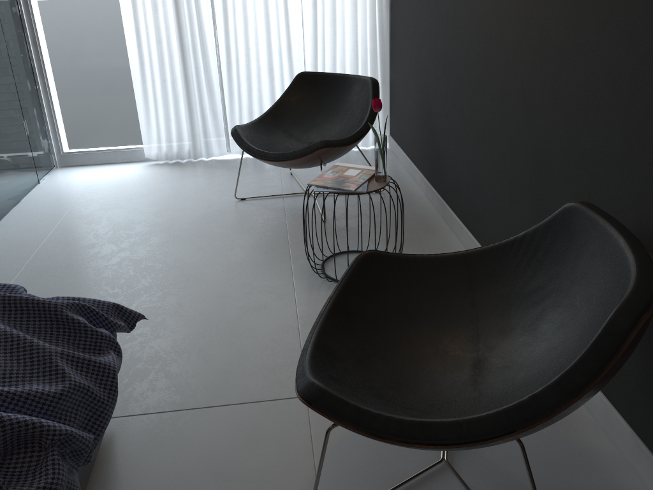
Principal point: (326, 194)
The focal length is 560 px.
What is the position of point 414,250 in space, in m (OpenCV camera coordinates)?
(0.43, 0.27, 2.76)

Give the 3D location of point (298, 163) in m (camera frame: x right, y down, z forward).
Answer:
(-0.15, -0.17, 3.03)

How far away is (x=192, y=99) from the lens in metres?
4.06

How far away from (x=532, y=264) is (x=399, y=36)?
2.53m

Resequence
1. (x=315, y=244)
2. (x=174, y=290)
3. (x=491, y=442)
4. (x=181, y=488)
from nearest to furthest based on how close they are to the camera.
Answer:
(x=491, y=442) → (x=181, y=488) → (x=174, y=290) → (x=315, y=244)

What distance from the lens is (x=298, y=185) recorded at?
366 cm

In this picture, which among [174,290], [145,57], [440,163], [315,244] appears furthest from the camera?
[145,57]

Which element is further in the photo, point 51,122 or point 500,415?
point 51,122

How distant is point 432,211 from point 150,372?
1797mm

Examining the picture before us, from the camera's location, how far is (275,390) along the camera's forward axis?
6.12ft

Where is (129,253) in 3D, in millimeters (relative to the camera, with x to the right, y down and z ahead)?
(-991, 297, 2837)

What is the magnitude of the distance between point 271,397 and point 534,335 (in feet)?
2.82

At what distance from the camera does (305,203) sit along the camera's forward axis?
3370 millimetres

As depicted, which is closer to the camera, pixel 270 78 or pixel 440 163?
pixel 440 163

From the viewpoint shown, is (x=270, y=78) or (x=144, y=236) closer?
(x=144, y=236)

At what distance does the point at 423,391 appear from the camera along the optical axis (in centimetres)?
143

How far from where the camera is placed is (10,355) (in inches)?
45.3

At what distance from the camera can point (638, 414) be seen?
1.50 meters

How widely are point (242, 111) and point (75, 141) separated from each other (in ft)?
4.18

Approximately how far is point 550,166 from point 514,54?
470mm

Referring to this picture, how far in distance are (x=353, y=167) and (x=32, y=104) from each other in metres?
2.55

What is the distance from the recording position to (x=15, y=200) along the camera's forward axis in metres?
3.49

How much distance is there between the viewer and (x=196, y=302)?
2387mm
